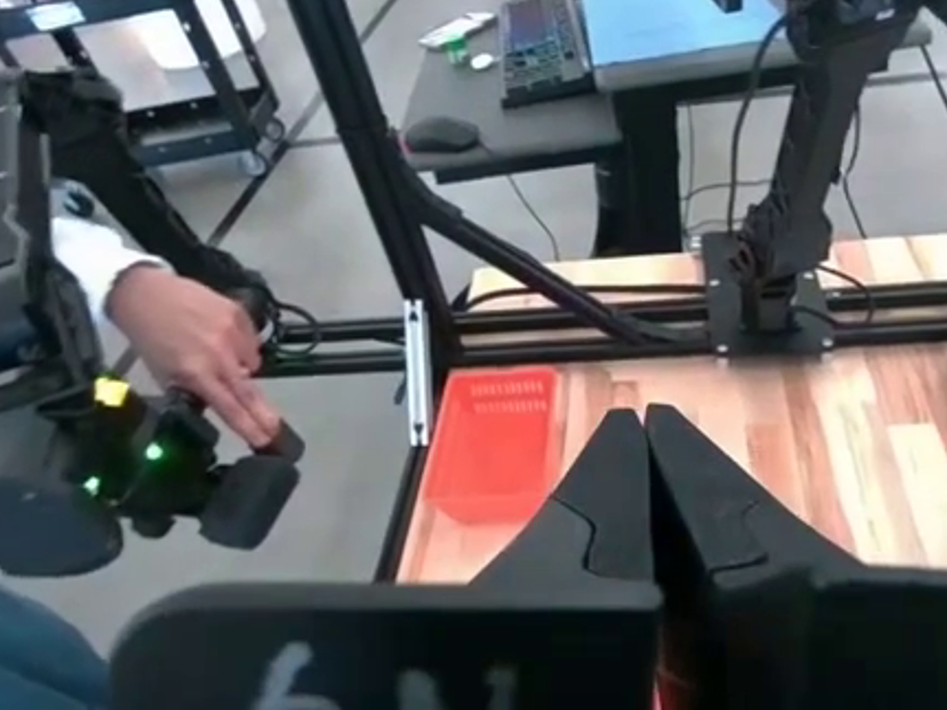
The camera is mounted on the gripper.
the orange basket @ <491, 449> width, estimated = 4.7 inches.
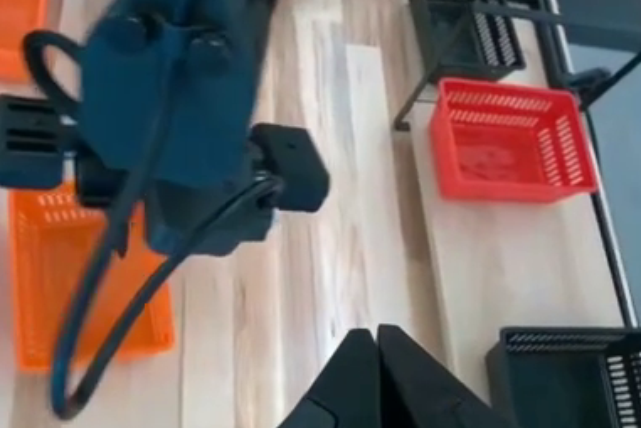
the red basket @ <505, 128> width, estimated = 6.3 inches.
